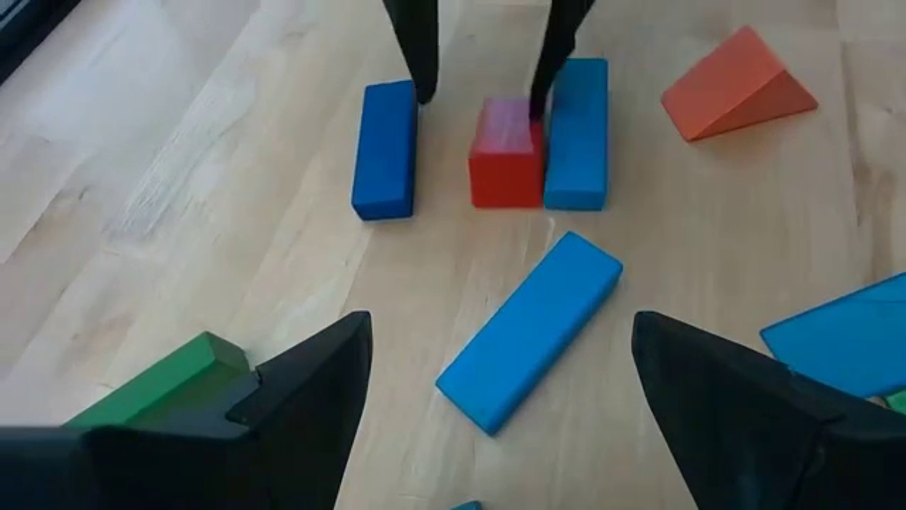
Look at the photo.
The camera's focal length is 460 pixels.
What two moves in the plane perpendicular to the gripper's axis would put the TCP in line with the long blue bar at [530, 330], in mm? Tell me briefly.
You'd move 15 mm right and 22 mm down.
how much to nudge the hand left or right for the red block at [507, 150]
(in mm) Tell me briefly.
Looks like 10 mm right.
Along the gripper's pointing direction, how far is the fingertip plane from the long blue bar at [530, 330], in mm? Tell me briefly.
44 mm from the fingertips.
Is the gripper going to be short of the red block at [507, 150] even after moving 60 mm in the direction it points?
yep
